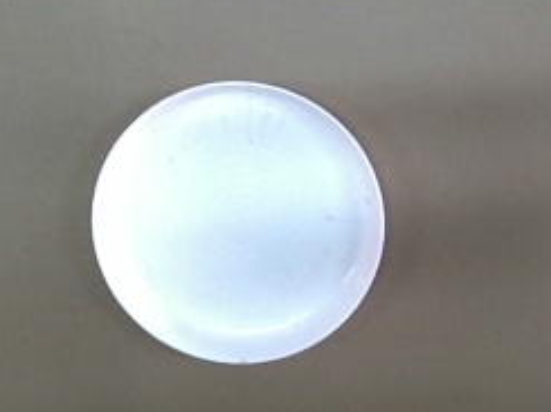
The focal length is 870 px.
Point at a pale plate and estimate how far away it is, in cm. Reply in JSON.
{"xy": [239, 221], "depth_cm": 56.9}
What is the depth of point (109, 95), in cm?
55.7
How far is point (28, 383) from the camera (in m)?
0.59
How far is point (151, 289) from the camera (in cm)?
56.9
